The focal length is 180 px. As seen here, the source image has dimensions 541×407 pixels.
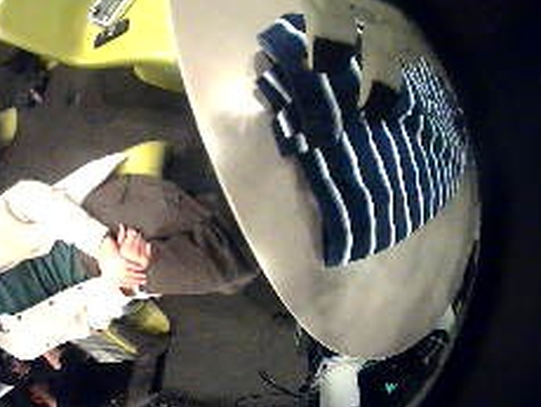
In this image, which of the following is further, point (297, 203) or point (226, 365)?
point (226, 365)

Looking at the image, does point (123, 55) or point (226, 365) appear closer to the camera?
point (123, 55)

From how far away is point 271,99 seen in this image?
139mm

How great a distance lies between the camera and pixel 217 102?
13.9 cm

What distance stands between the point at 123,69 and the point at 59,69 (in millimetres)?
709

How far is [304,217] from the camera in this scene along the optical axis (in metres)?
0.17

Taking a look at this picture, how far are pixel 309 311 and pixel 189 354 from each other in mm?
1829

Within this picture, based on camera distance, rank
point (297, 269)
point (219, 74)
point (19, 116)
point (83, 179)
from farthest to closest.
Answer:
point (19, 116), point (83, 179), point (297, 269), point (219, 74)

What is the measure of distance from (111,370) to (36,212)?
3.497 feet

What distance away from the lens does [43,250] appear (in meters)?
0.17

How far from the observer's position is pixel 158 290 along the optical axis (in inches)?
12.96

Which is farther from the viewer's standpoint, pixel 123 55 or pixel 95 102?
pixel 95 102

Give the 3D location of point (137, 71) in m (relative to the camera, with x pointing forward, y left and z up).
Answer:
(0.631, 0.584, 0.749)

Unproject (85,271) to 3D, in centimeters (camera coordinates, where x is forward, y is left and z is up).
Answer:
(26.6, 46.2, -19.5)

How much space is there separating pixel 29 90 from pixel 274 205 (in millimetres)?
1970

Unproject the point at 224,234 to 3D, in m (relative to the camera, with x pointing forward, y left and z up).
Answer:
(0.336, 0.084, -0.059)

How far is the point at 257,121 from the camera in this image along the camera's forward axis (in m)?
0.15

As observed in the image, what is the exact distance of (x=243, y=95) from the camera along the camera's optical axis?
5.55 inches

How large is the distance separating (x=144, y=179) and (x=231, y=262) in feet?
1.08

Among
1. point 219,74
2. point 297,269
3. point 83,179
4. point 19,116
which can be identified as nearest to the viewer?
point 219,74

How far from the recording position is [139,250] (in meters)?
0.31

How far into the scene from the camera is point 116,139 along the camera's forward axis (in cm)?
72.4

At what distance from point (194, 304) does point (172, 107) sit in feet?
4.29
